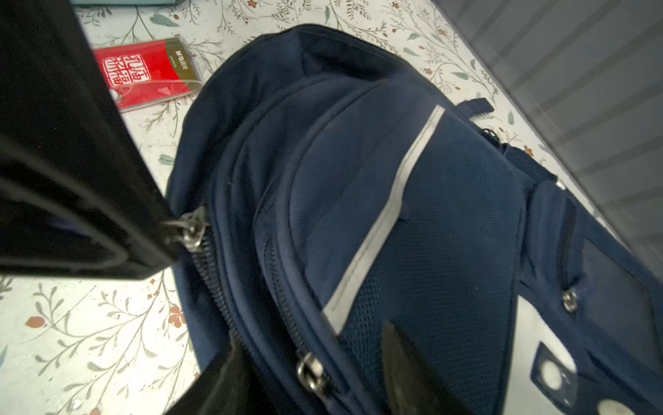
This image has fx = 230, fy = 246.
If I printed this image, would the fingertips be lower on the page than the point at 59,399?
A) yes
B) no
B
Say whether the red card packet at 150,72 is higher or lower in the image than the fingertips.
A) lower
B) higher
B
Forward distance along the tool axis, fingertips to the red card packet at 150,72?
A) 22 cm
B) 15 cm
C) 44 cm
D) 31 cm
A
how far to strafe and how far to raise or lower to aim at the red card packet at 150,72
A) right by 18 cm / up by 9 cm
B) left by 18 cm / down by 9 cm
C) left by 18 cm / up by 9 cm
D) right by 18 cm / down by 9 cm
C
